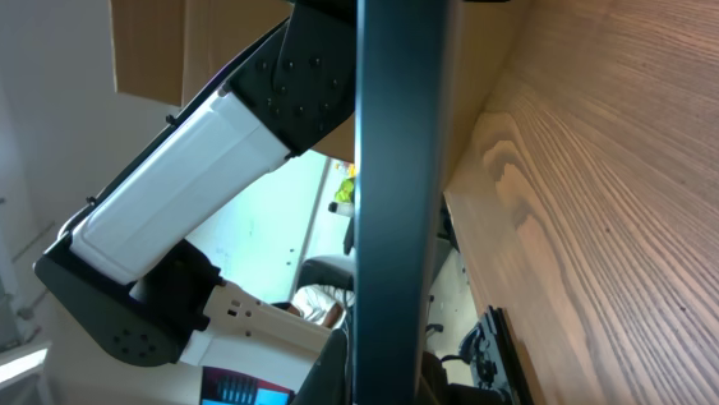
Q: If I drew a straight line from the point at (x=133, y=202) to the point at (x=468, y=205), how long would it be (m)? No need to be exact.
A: The distance is about 0.59 m.
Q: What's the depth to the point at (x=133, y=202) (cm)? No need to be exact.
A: About 27 cm from the camera.
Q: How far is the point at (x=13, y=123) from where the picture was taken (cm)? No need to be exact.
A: About 242 cm.
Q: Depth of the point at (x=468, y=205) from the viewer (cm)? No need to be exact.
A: Maybe 75 cm.
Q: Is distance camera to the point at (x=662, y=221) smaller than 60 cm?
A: Yes
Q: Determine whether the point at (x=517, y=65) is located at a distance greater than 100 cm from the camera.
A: No
